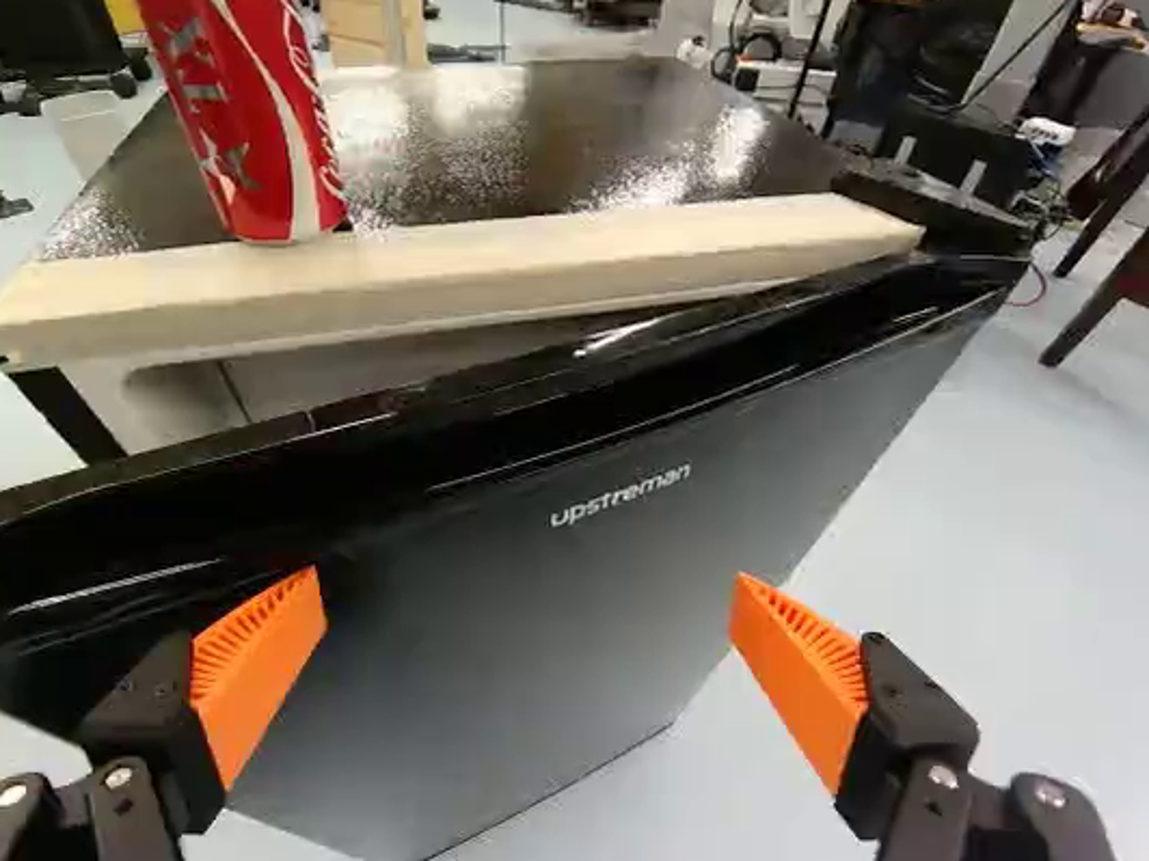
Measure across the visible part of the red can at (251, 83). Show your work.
Actual span: about 5.6 cm
Endpoints: (173, 103), (313, 69)
Span in the image = sqrt((313 - 173)^2 + (103 - 69)^2) = 144 px
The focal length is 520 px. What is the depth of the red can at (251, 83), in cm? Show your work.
Depth = focal length * actual span / span in the image = 520 * 5.6 / 144 = 20.2 cm
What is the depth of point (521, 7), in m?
5.248
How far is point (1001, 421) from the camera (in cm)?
136.5
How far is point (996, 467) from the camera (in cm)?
125.6
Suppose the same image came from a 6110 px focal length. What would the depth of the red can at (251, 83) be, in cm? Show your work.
Depth = focal length * actual span / span in the image = 6110 * 5.6 / 144 = 237.6 cm
